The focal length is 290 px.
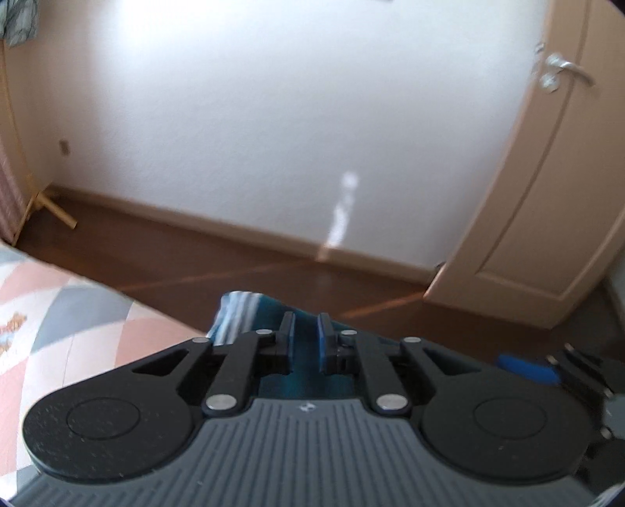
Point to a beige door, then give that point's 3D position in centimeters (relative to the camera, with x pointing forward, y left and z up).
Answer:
[547, 215], at (72.8, -79.9, 11.8)

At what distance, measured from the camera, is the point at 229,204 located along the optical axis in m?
1.115

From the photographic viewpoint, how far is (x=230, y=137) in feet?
3.017

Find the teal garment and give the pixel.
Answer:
[274, 308]

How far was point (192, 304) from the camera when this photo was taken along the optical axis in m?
0.979

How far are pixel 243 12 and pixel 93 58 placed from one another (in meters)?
0.650

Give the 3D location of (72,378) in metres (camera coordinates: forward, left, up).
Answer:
(0.203, 0.240, -0.130)

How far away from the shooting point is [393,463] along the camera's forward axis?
0.042 meters

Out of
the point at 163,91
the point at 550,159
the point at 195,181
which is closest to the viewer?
the point at 550,159

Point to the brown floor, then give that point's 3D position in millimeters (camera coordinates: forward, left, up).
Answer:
(195,265), at (1099, 445, -61)

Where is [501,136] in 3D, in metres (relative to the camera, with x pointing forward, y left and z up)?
(0.727, -0.612, 0.362)

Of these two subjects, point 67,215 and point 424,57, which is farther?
point 67,215

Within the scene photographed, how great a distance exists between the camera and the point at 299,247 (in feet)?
3.903

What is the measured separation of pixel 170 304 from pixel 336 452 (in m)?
1.056

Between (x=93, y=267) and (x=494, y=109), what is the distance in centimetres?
159.4

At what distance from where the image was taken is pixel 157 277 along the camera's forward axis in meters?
1.029

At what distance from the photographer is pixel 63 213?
1070 millimetres

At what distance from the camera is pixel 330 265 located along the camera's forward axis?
1200 millimetres

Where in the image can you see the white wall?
(274,117)

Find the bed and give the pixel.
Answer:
(59, 312)

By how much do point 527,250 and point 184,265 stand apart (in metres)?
1.312

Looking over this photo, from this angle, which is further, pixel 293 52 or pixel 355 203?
pixel 355 203
